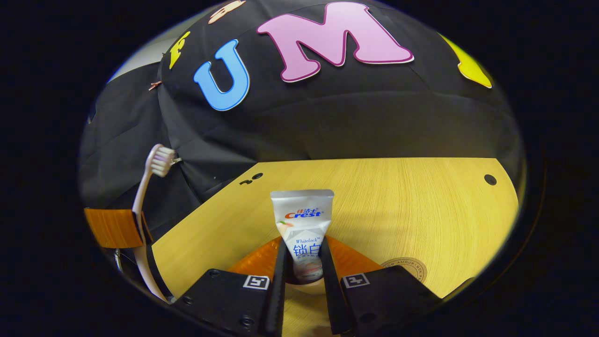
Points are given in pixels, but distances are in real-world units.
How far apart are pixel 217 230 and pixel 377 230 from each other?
15.82 inches

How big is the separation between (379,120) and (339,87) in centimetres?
14.7

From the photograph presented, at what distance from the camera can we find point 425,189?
0.253 m

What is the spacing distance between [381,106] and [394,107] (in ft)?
0.121

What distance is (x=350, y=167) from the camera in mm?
455

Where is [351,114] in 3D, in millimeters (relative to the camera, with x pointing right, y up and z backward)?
(144, 183, -375)

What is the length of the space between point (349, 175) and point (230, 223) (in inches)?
14.76

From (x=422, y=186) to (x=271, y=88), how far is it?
51.7 cm

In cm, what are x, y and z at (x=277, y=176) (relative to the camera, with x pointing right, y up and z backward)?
(-8.4, -1.8, -55.3)

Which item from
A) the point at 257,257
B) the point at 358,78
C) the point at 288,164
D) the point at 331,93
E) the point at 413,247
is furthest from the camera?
the point at 288,164

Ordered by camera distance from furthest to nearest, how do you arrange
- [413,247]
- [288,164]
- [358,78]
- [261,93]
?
[288,164], [261,93], [358,78], [413,247]

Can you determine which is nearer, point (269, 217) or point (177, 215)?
point (269, 217)

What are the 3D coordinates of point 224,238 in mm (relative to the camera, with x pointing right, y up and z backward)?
(-195, -193, -317)

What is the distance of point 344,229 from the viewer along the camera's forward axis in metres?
0.258

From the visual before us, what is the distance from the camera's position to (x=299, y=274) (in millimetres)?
107

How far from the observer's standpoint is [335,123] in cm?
41.9

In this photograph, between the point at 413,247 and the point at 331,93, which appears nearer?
the point at 413,247

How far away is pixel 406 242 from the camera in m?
0.175

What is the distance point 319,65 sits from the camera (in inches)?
11.37

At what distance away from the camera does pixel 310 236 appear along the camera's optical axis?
114mm

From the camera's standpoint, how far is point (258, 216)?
37.3 centimetres

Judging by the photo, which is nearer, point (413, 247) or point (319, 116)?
point (413, 247)

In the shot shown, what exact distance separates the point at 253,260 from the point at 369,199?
0.936 feet
